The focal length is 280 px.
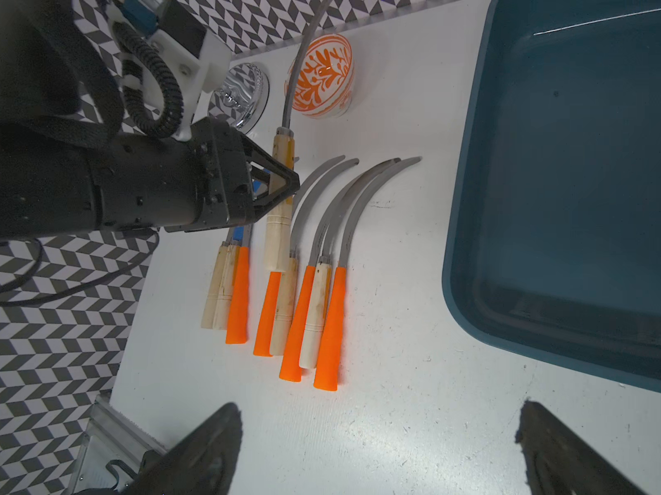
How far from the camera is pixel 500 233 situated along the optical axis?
0.911ft

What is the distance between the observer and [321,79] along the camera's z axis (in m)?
0.423

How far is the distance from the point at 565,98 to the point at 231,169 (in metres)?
0.335

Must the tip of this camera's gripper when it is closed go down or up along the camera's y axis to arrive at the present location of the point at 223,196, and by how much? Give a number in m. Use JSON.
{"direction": "up", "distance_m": 0.086}

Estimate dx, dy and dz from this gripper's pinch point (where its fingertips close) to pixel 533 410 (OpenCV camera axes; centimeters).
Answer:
(4.7, -0.8, -1.6)

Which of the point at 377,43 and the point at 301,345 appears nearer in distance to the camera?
the point at 301,345

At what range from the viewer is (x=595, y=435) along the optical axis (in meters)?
0.217

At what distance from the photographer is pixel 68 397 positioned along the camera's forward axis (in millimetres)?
574

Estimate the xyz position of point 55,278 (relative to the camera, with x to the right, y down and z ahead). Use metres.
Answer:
(-0.476, 0.051, 0.527)

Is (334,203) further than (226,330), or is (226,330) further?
(226,330)

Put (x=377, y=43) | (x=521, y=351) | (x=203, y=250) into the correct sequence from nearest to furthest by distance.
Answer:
1. (x=521, y=351)
2. (x=377, y=43)
3. (x=203, y=250)

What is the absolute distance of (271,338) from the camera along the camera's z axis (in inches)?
15.20

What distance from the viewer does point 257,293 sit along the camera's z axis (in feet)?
1.446

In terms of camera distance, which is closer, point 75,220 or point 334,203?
point 75,220

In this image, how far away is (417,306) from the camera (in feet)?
1.033

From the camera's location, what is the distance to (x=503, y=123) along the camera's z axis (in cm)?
30.0

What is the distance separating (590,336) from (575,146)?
171 millimetres

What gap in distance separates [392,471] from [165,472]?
12.02 inches

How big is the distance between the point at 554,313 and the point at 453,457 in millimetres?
167

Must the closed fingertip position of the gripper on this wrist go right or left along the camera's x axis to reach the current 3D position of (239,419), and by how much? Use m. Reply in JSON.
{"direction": "left", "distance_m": 0.046}

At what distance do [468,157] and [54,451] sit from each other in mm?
861

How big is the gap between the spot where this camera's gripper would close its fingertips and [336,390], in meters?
0.264

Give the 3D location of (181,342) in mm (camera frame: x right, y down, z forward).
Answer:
(-260, 157, 511)

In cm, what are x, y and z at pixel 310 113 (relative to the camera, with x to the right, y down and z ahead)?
(-2.5, -17.2, 38.9)

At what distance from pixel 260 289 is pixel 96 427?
1.552ft

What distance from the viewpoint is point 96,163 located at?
0.540ft

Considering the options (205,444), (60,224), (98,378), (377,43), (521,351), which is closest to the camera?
(205,444)
